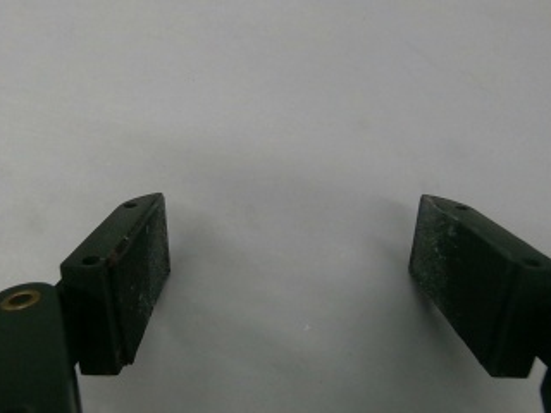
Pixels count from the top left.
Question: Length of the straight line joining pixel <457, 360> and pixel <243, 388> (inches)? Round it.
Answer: about 3 inches

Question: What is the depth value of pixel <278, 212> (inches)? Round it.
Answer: about 5 inches

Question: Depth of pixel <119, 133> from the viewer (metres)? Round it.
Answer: about 0.15 metres

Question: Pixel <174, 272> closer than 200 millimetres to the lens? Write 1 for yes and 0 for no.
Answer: 1

